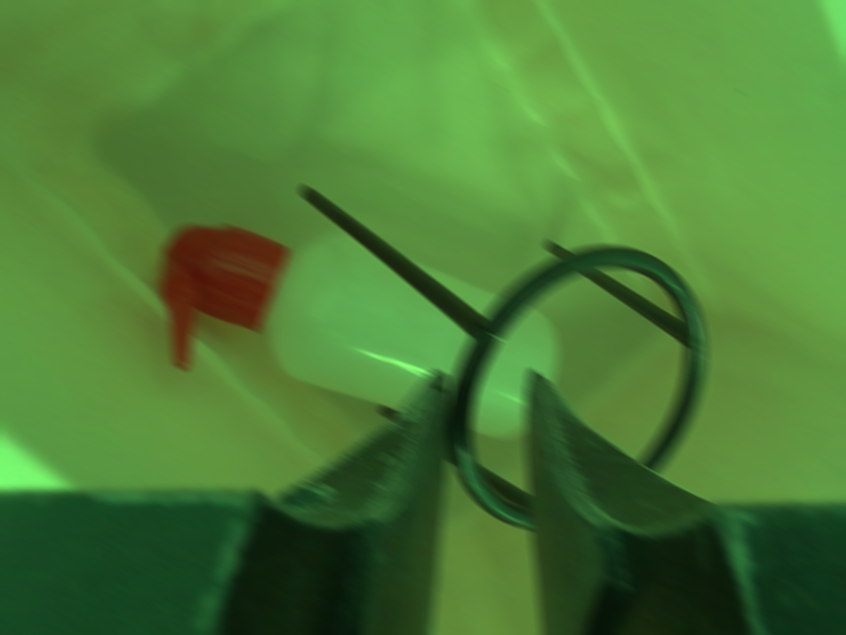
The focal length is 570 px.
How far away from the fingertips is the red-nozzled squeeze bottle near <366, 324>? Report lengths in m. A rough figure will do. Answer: 0.06 m
